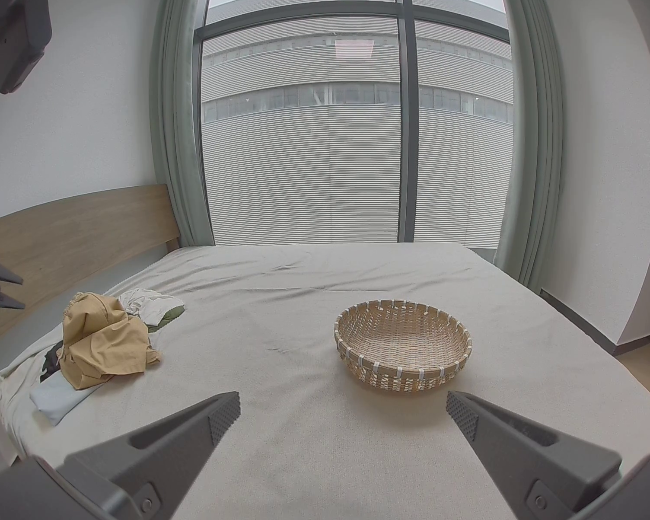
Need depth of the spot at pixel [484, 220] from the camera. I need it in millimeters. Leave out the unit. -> 1294
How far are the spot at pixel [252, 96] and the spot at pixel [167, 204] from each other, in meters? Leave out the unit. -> 0.93
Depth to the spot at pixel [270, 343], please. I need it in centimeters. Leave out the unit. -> 52
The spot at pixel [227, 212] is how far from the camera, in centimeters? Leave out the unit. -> 155
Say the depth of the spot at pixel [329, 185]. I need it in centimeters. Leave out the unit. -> 145
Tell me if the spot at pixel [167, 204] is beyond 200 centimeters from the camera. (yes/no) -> No
